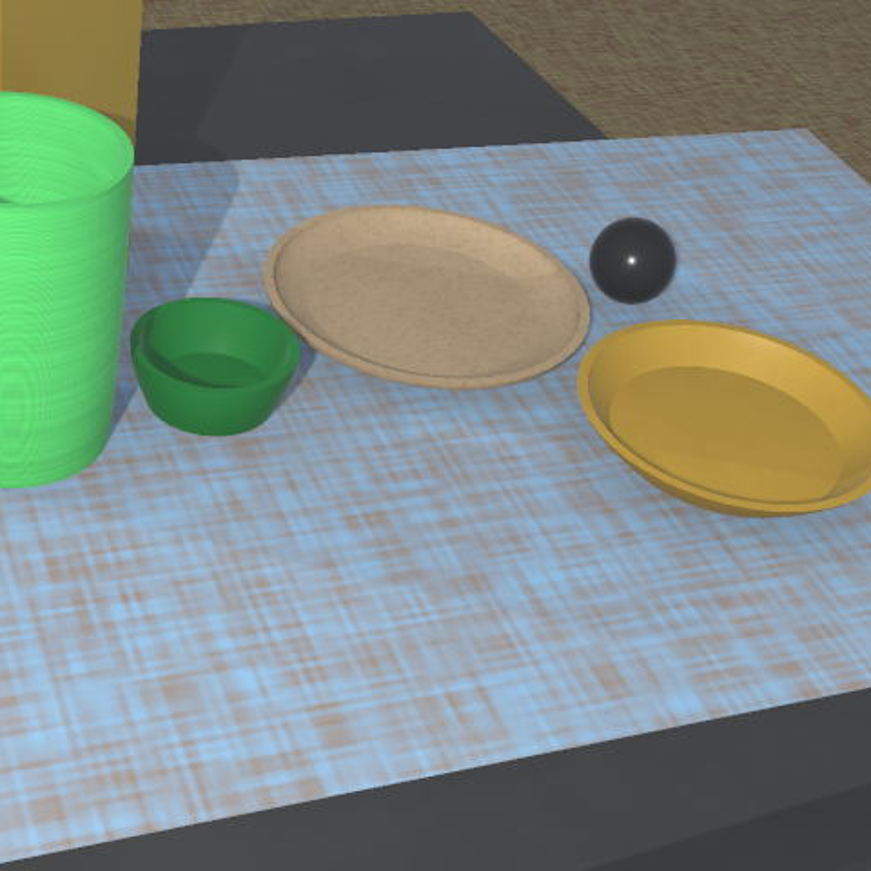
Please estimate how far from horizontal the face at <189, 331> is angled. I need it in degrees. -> 74°
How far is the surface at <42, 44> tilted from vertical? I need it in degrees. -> 0°
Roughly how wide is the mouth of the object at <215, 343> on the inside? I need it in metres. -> 0.059 m
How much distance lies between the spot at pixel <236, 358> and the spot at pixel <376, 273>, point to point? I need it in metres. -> 0.100 m
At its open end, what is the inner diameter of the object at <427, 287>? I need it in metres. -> 0.137 m
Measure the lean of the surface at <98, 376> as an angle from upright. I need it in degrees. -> 3°
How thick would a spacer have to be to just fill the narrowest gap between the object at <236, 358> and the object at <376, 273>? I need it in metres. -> 0.016 m
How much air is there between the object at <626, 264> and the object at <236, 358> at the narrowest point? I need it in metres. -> 0.162 m
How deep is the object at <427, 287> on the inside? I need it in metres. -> 0.010 m
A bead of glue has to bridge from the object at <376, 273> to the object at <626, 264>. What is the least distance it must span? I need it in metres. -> 0.009 m
